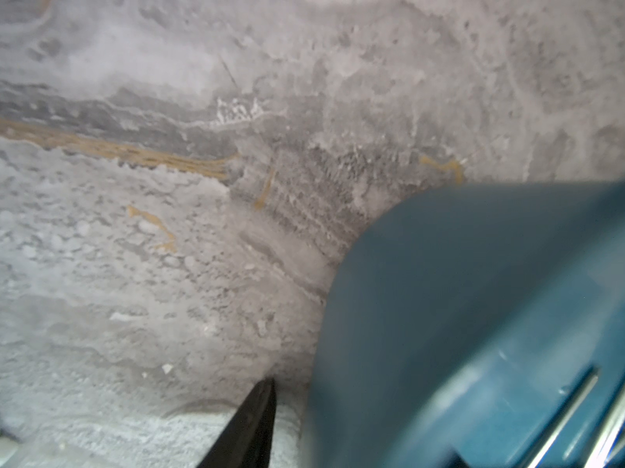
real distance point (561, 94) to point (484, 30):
3.2 centimetres.
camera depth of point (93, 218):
7.7 centimetres.
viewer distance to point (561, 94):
7.6 centimetres.
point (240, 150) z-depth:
7.5 centimetres.
